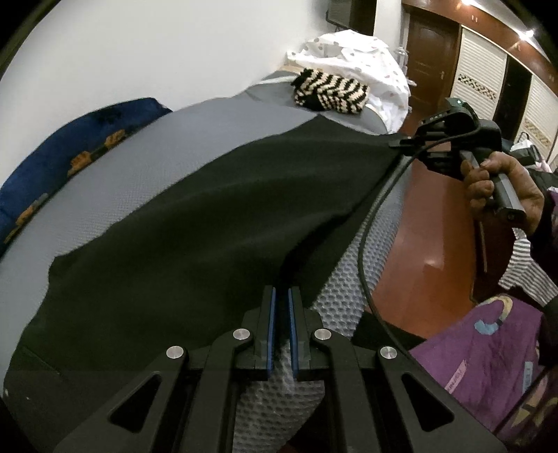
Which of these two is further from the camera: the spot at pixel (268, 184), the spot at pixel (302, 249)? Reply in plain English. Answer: The spot at pixel (268, 184) is more distant.
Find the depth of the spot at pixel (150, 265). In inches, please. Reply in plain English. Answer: The depth is 6.5 in.
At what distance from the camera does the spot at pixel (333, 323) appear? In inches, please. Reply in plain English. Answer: Approximately 5.6 in.
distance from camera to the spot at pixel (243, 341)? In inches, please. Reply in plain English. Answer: 2.8 in.
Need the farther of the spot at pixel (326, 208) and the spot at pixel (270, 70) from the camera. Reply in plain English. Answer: The farther one is the spot at pixel (270, 70).
